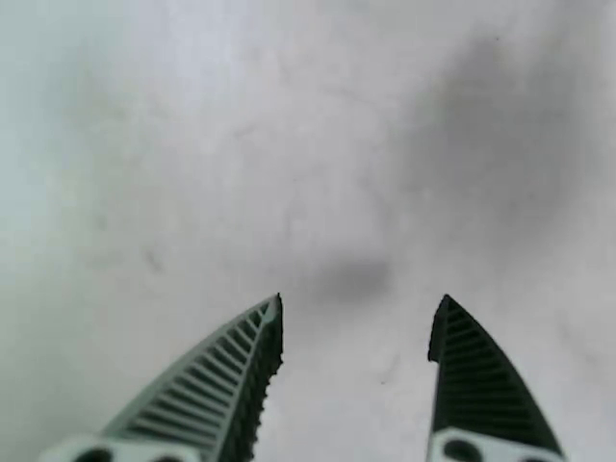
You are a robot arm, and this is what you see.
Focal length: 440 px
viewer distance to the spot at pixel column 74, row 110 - 15 centimetres
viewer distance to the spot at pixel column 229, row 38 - 14 centimetres
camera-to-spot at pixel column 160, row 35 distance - 14 centimetres
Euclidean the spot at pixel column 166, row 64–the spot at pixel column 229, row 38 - 2 centimetres
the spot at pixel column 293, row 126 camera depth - 14 centimetres
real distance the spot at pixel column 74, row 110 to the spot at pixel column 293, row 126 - 8 centimetres
